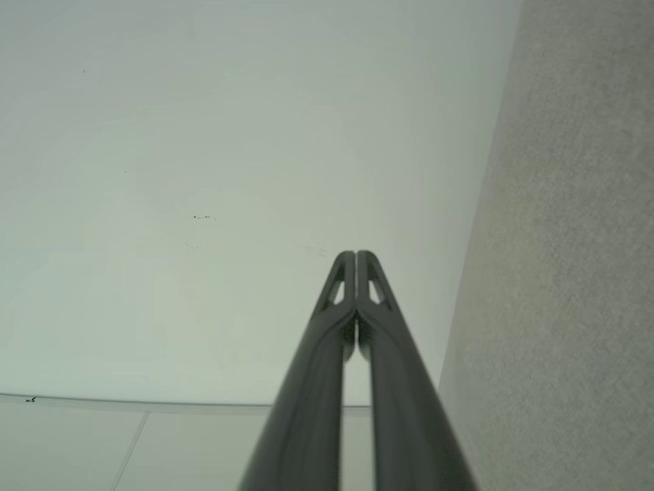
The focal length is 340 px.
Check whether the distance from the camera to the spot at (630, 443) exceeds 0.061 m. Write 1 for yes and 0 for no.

1

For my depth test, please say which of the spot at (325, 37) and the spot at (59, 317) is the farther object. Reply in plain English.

The spot at (59, 317) is further away.

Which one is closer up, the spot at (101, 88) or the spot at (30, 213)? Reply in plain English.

Closer: the spot at (101, 88)

